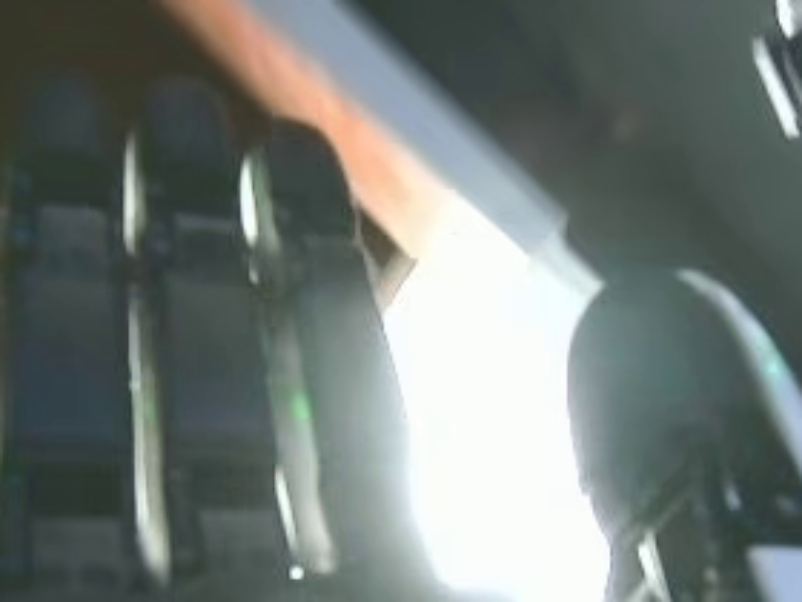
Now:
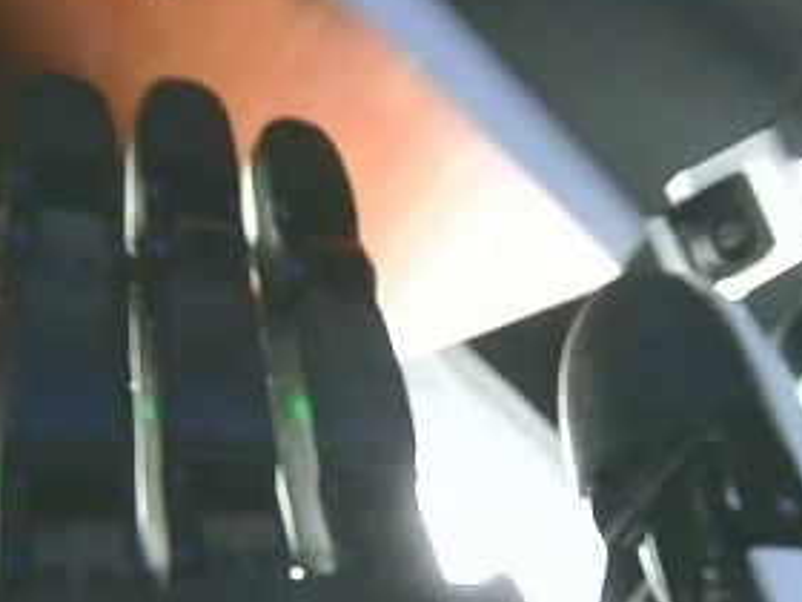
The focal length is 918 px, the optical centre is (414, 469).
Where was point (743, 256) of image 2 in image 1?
out of view
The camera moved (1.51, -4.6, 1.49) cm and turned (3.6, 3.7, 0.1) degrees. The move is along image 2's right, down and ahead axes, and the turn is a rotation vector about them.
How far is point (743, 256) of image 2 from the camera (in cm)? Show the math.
Match in image 1: out of view, so can't triangulate
Depth by eye ~ 34.7 cm
